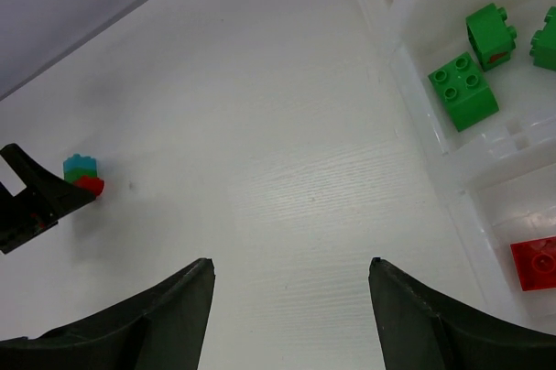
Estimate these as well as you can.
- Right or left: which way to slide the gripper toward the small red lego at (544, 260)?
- Right
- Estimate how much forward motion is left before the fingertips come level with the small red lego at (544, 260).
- 4.8cm
